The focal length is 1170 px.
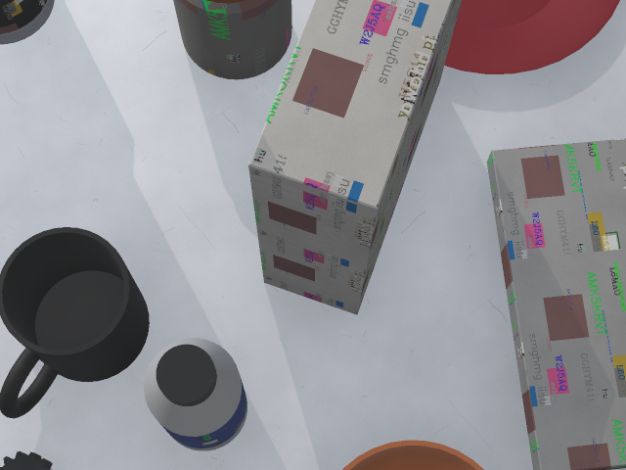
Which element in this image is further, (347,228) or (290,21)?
(290,21)

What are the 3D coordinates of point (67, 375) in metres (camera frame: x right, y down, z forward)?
(-0.146, 0.083, 0.702)

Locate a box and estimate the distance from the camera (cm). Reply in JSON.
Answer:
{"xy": [604, 306], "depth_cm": 70.9}

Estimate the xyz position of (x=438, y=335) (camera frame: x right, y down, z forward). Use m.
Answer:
(0.078, 0.062, 0.726)

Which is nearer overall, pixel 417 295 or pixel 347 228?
pixel 347 228

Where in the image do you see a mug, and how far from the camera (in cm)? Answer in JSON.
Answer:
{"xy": [67, 311], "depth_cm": 72.5}

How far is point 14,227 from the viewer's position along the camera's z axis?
2.441ft

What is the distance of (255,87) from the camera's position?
773 mm

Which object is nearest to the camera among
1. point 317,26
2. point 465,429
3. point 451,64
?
point 317,26

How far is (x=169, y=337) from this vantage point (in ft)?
2.377

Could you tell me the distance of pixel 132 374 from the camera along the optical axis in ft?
2.355

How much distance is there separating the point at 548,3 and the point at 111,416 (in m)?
0.394

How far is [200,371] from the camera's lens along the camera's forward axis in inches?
23.54

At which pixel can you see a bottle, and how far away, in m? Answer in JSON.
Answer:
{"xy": [197, 394], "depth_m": 0.594}

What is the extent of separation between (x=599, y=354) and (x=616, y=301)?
3.6cm

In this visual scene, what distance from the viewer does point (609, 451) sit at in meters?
0.684

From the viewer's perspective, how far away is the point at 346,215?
549 millimetres

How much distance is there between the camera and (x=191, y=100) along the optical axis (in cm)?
77.0

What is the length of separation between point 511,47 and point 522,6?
37 mm

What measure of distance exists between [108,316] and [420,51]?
284 millimetres
